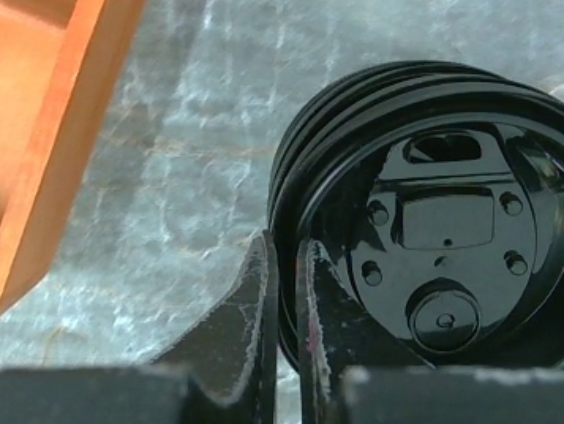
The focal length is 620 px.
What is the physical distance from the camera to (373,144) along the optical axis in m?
0.146

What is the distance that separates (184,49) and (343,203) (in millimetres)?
99

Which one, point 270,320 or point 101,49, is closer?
point 270,320

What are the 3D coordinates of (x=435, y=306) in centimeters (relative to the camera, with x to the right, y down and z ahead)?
(4.0, 2.4, 16.2)

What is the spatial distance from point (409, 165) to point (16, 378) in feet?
0.435

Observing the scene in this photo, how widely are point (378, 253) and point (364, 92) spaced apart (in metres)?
0.042

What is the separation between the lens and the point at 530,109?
0.476ft

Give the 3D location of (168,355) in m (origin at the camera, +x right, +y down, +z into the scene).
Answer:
(-0.016, 0.019, 0.086)

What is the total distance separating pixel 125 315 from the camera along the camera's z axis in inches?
9.49

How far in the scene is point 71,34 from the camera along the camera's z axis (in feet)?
0.568

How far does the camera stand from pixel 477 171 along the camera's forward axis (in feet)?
0.515

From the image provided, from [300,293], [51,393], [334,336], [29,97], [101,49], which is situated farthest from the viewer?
[29,97]

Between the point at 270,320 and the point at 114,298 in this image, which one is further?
the point at 114,298

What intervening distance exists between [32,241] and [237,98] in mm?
85

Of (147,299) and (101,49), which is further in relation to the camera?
(147,299)

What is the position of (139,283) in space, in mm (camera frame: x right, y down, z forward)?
(-54, 27, 239)

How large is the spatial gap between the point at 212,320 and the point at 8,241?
0.112 m

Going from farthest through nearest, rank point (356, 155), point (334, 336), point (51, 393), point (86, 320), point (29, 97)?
point (86, 320), point (29, 97), point (356, 155), point (334, 336), point (51, 393)

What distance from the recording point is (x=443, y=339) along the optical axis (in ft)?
0.538

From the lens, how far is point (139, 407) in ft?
0.112

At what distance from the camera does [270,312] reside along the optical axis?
104 millimetres

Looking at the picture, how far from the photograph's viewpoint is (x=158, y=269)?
0.780ft

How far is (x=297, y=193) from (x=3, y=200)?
0.132 m
